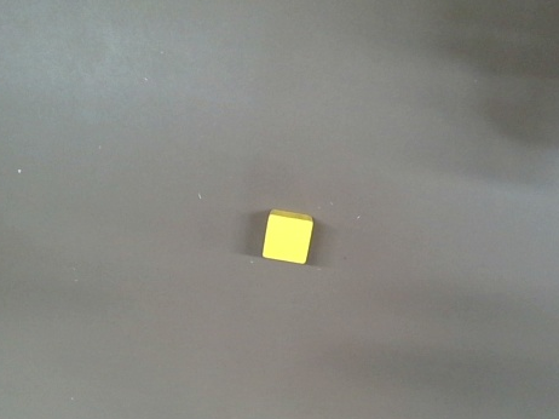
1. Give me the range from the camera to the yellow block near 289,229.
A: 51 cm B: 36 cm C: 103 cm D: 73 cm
A
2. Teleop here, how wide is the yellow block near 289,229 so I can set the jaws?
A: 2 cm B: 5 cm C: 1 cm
B
